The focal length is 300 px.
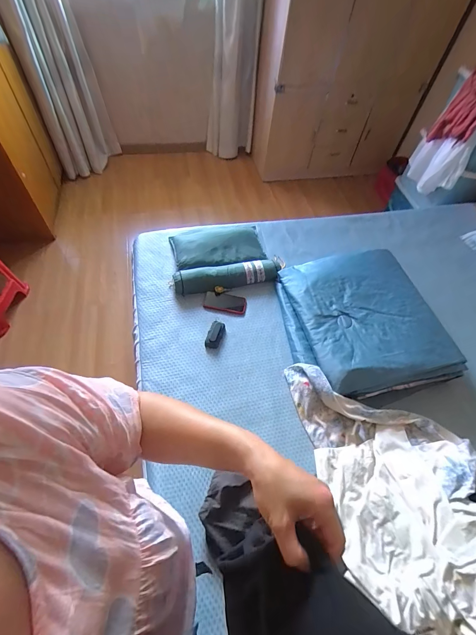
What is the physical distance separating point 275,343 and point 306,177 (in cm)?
193.9

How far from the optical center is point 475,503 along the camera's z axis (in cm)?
78.4

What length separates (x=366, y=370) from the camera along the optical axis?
3.147 ft

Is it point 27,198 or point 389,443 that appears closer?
point 389,443

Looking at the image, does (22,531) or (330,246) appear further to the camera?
(330,246)

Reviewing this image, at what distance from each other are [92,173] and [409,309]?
245.4 cm

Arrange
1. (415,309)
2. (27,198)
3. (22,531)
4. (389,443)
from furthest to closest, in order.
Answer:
(27,198) > (415,309) > (389,443) > (22,531)

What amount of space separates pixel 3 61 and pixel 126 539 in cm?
205.7

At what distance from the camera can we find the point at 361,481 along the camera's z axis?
862 mm

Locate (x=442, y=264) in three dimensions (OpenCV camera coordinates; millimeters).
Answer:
(1032, -269, 1508)

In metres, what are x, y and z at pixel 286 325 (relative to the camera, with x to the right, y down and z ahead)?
(0.181, 0.029, 1.120)

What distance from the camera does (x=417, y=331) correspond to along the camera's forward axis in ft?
3.424

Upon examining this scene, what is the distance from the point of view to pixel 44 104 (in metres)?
1.986

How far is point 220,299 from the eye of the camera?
1199mm

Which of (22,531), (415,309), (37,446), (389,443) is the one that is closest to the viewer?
(22,531)

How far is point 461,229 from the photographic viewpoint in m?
1.515

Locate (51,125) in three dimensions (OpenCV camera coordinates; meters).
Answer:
(-1.286, -1.326, 2.065)

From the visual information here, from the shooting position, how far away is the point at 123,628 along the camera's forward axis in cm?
23.6

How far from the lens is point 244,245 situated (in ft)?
4.315

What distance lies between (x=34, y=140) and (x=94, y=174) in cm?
44.3

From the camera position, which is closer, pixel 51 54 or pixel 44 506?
pixel 44 506

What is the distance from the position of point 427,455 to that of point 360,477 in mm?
226

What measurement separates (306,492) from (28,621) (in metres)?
0.219
